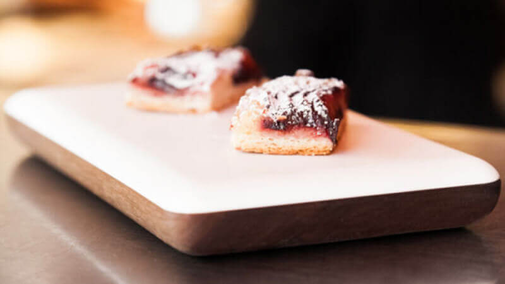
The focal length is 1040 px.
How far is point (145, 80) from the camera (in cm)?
68.1
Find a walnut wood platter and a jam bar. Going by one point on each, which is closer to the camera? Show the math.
Walnut wood platter: at (247, 185), depth ≈ 51.0 cm
Jam bar: at (192, 80), depth ≈ 67.9 cm
Comparison: 51.0 < 67.9
Answer: walnut wood platter
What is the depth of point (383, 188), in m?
0.52
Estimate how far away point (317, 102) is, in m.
0.58
